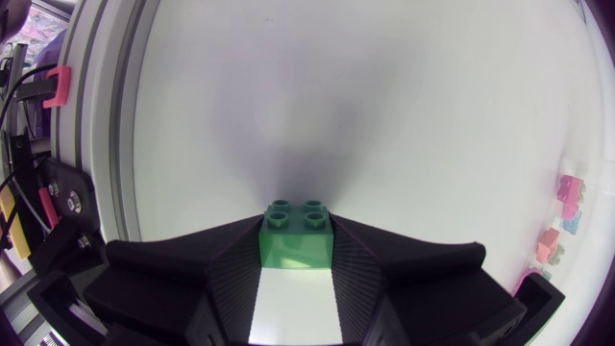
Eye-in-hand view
farther item, the spot at pixel (225, 237) vs the spot at pixel (187, 222)	spot at pixel (187, 222)
depth reading for the spot at pixel (229, 14) (centimetres)	10.4
camera depth of the spot at pixel (359, 32) (centimetres)	10.3
